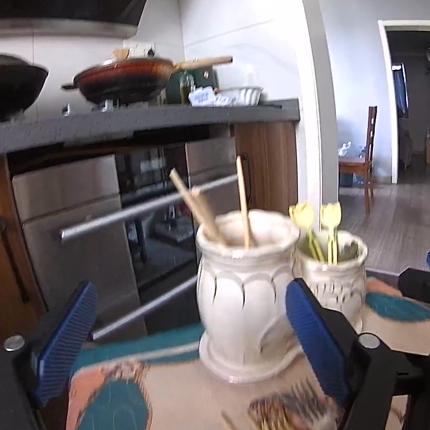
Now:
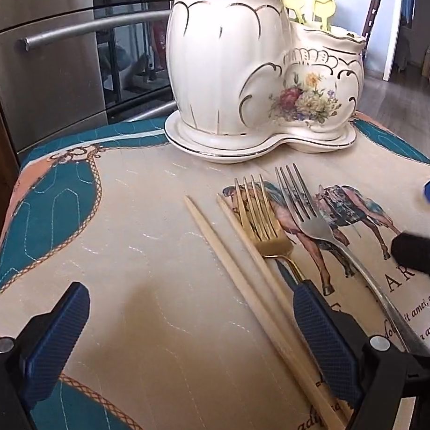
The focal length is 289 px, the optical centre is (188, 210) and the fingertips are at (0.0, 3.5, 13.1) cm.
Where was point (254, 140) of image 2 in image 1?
[274, 362]
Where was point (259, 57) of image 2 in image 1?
[276, 314]
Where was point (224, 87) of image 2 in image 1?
[247, 340]
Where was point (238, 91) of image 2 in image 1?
[259, 341]
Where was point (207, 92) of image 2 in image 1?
[234, 341]
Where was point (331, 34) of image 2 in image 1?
[335, 268]
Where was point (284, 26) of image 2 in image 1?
[295, 272]
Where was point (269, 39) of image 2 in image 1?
[283, 299]
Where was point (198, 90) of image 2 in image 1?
[227, 338]
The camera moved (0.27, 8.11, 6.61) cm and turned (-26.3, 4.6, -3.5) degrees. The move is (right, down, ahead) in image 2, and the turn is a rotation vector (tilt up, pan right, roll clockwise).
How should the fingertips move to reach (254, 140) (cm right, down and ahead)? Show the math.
Same point in image 1: (274, 362)
Lens distortion: too large to triangulate
Depth ~ 21.7 cm
Right of the camera ~ 5.1 cm
Down from the camera ~ -5.5 cm
Offset = (right, down, depth) - fingertips = (5.1, -5.5, 21.7) - (0.0, 3.5, 13.1) = (5.1, -9.0, 8.6) cm
Between the fingers? no
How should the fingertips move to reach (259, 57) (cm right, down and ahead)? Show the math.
Same point in image 1: (276, 314)
Lens distortion: too large to triangulate
Depth ~ 16.2 cm
Right of the camera ~ 4.5 cm
Down from the camera ~ -9.8 cm
Offset = (right, down, depth) - fingertips = (4.5, -9.8, 16.2) - (0.0, 3.5, 13.1) = (4.5, -13.3, 3.1) cm
Between the fingers? no
